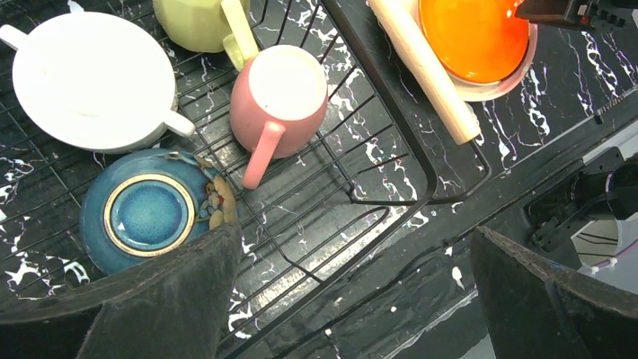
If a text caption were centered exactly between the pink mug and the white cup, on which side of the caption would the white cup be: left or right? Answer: Left
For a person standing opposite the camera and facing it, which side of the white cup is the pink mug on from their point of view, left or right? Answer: Left
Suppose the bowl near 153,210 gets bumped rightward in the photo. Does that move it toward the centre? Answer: Yes
